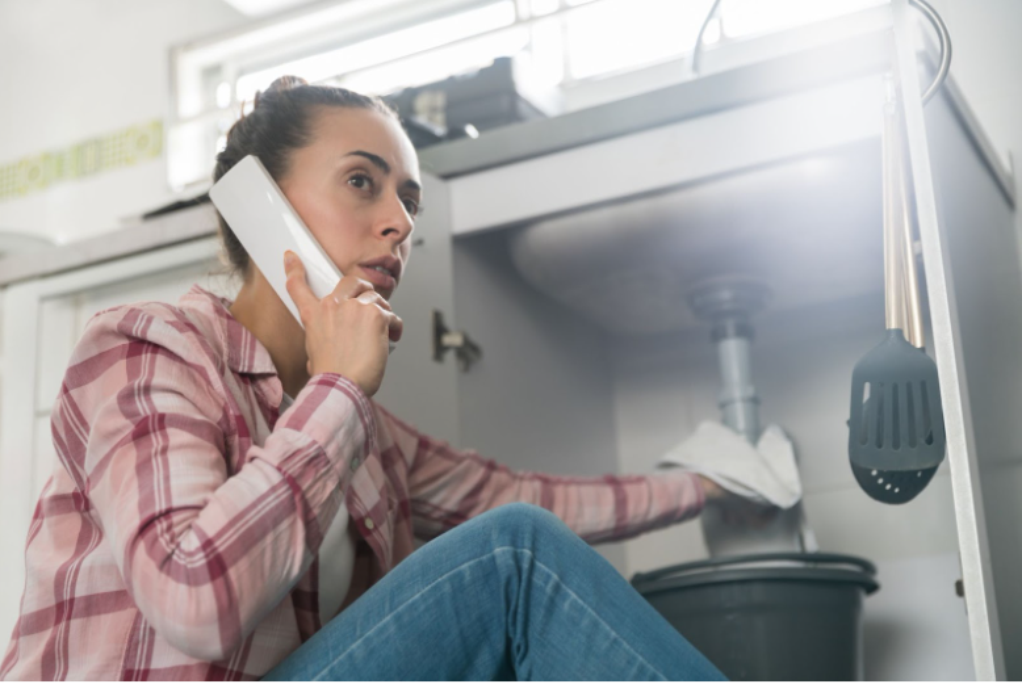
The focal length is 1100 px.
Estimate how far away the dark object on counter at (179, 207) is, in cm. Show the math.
Edges: (140, 217), (209, 196)
Real span ≈ 9.1 cm
Apparent span = sqrt((209 - 140)^2 + (217 - 196)^2) = 72 px
Depth = focal length * real span / apparent span = 1100 * 9.1 / 72 = 139.0 cm
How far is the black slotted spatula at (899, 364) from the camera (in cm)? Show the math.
Edges: (894, 99), (894, 503)
Real span ≈ 30.9 cm
Apparent span = 503 - 99 = 404 px
Depth = focal length * real span / apparent span = 1100 * 30.9 / 404 = 84.1 cm
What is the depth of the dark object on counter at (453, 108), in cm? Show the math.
Edges: (383, 98), (543, 115)
Real span ≈ 24.8 cm
Apparent span = sqrt((543 - 383)^2 + (115 - 98)^2) = 161 px
Depth = focal length * real span / apparent span = 1100 * 24.8 / 161 = 169.4 cm
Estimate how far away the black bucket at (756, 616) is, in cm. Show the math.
Edges: (633, 585), (879, 585)
Real span ≈ 29.9 cm
Apparent span = 879 - 633 = 246 px
Depth = focal length * real span / apparent span = 1100 * 29.9 / 246 = 133.7 cm
